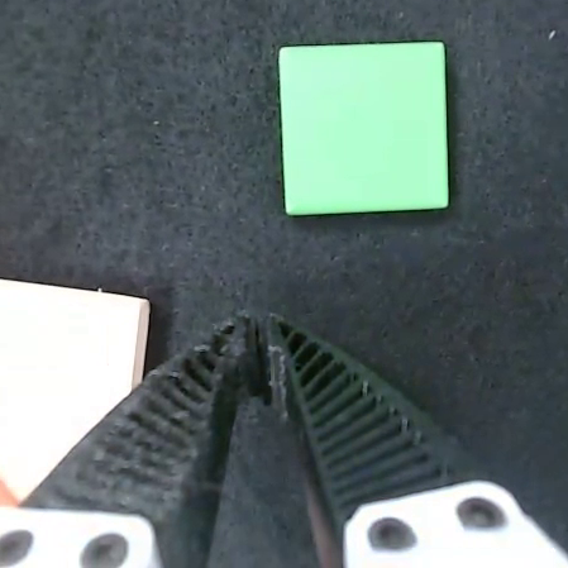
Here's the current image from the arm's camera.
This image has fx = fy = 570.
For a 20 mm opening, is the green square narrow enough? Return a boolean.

false

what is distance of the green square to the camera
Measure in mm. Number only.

125

